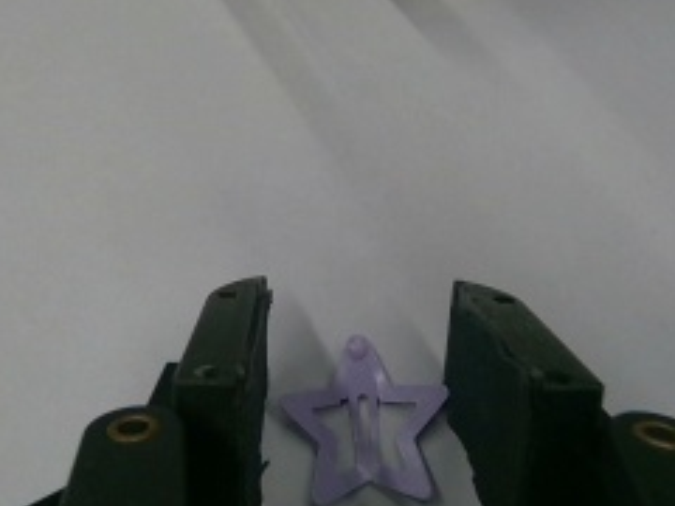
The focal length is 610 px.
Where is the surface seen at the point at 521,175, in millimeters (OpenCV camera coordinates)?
(39, -17, 136)

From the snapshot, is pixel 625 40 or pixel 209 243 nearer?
pixel 209 243

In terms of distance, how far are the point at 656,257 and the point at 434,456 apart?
2.47 inches

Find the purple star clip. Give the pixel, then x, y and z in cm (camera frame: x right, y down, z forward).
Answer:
(364, 434), at (0.4, 3.1, 10.5)

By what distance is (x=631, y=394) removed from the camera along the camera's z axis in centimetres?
11.2

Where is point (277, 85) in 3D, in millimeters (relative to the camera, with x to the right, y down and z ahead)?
(-14, -39, 145)

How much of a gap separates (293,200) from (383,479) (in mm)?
59

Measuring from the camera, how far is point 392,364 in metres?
0.11

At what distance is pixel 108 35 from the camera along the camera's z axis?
0.15 meters

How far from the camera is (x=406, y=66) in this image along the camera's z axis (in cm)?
15.0

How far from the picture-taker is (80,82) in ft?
0.47

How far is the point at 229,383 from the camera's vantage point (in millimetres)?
68

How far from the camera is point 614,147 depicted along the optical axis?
14.1 centimetres

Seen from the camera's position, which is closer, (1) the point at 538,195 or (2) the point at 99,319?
(2) the point at 99,319

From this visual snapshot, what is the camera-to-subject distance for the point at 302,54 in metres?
0.15

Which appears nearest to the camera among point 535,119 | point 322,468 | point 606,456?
point 606,456

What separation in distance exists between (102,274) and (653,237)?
0.367ft
